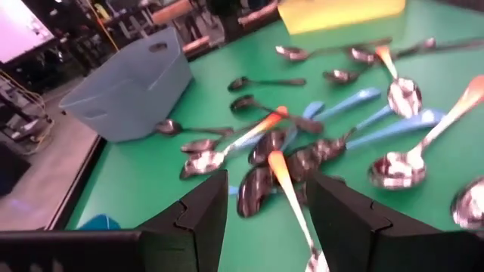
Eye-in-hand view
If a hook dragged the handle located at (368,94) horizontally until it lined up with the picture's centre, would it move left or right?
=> left
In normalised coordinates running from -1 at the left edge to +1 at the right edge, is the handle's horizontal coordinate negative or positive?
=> positive
